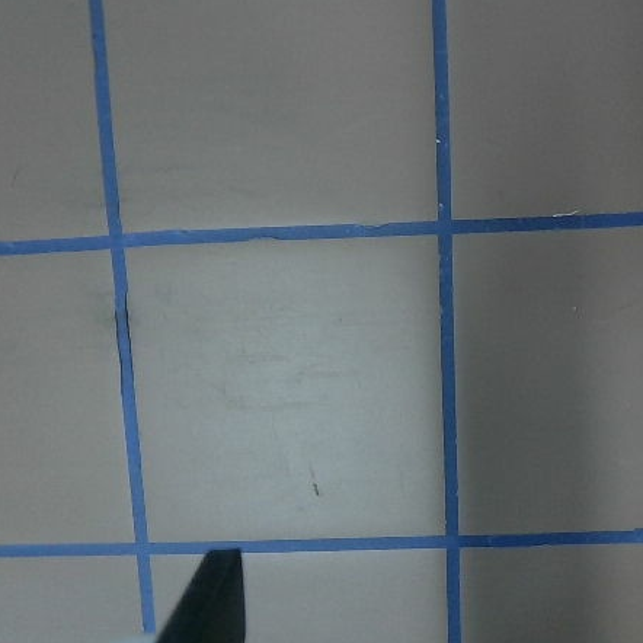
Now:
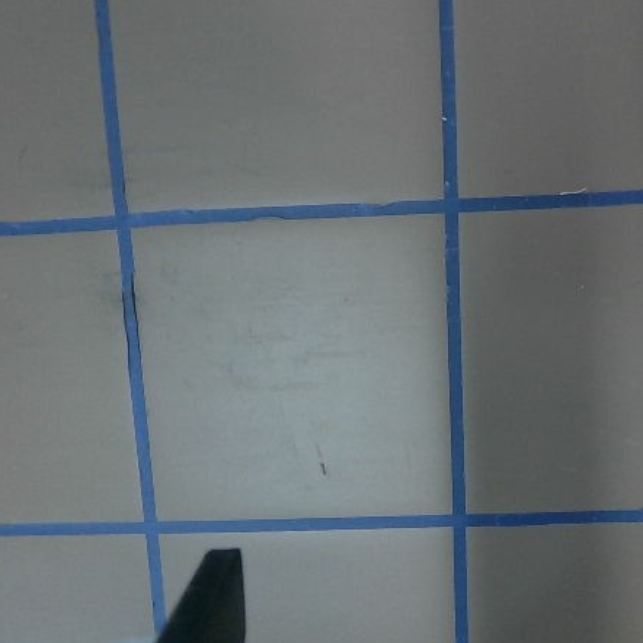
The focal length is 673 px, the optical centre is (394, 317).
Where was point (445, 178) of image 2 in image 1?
[439, 200]
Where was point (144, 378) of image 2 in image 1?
[137, 399]
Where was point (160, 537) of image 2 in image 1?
[151, 558]
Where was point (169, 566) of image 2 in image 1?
[160, 588]
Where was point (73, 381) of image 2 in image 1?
[65, 401]
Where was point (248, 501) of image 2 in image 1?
[240, 522]
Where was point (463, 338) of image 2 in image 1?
[456, 359]
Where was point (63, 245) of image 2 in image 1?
[56, 264]
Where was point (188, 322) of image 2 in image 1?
[181, 342]
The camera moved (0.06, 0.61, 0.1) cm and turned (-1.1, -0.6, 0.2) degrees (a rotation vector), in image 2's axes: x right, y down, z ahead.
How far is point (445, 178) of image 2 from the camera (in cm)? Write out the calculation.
Same point in image 1: (439, 200)
Lens distortion: small
With the camera's turn undone = (439, 200) rotated by (1.1, 0.6, -0.2) degrees = (446, 186)
Parallax in y = 186 - 178 = 8 px, too small to triangulate
Estimated depth ≈ 48.0 cm
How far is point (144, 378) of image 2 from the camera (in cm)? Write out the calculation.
Same point in image 1: (137, 399)
Lens distortion: small
With the camera's turn undone = (137, 399) rotated by (1.1, 0.6, -0.2) degrees = (146, 386)
Parallax in y = 386 - 378 = 8 px, too small to triangulate
Estimated depth ≈ 51.0 cm
